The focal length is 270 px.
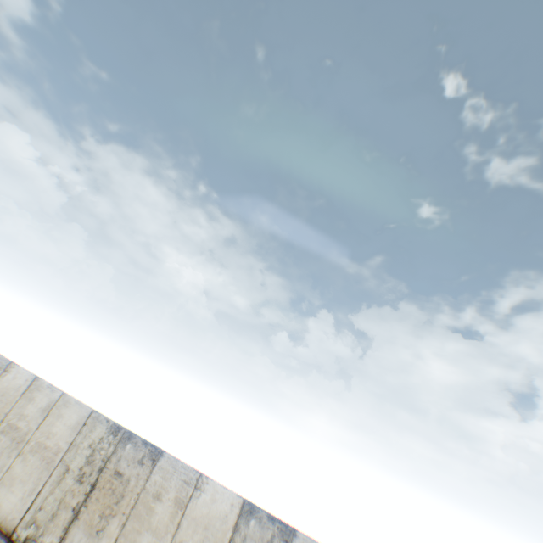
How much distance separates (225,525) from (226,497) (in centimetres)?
50

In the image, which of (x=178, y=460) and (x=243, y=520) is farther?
(x=178, y=460)

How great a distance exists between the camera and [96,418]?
7691 millimetres

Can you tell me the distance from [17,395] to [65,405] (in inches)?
68.4

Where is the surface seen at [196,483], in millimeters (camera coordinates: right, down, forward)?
(-1846, 5205, 6676)

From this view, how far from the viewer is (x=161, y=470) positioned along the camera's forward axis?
6887 millimetres

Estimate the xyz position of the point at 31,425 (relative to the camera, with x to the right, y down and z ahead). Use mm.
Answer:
(-6866, 4411, 7777)

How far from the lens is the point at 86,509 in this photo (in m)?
6.63

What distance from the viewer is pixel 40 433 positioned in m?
7.64

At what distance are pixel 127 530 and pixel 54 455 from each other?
289 cm

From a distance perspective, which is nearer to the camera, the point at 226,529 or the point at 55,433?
the point at 226,529

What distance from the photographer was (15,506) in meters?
6.82

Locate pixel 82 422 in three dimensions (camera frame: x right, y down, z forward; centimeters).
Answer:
(-533, 428, 767)

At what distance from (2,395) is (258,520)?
8.41 m

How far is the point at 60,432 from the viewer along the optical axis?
299 inches

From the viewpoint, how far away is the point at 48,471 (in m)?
7.14

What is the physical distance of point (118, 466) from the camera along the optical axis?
7.04 m

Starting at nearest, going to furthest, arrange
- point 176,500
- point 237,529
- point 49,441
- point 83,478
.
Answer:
1. point 237,529
2. point 176,500
3. point 83,478
4. point 49,441

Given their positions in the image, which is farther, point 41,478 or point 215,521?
point 41,478

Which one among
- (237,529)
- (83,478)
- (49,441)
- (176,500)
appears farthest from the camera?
(49,441)

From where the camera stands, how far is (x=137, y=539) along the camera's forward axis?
6.25 m

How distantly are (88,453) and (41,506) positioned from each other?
1383mm

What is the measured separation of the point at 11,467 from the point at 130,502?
3616 millimetres
